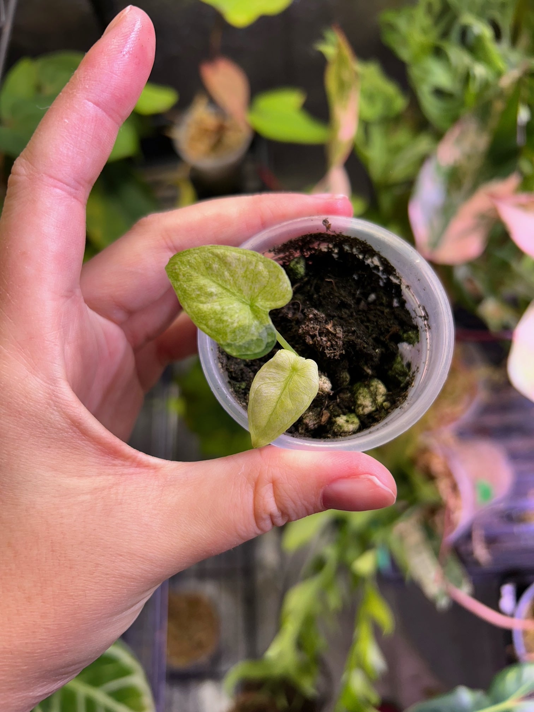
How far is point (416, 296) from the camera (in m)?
0.13
